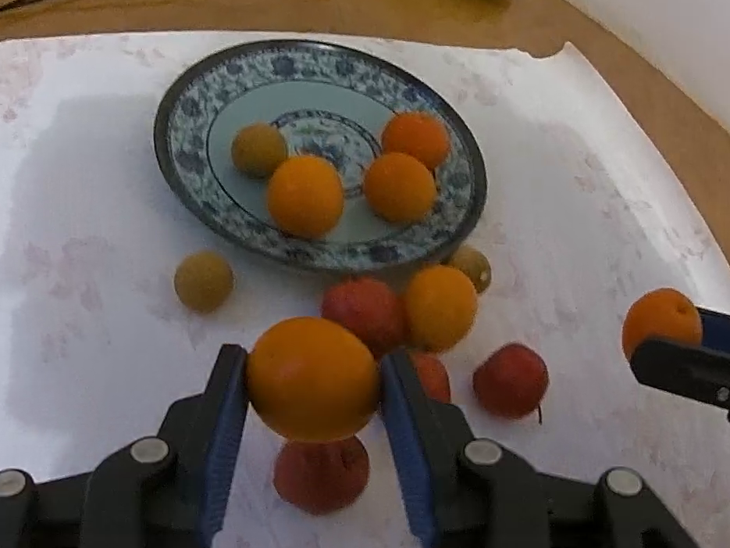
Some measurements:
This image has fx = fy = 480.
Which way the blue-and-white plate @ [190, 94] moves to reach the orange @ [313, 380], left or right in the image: right.
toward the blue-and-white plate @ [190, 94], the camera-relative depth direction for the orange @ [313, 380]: farther
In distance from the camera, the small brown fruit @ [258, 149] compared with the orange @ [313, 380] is farther.
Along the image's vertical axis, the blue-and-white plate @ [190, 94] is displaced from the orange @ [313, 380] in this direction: up.
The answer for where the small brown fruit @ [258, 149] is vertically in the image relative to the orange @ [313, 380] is up.
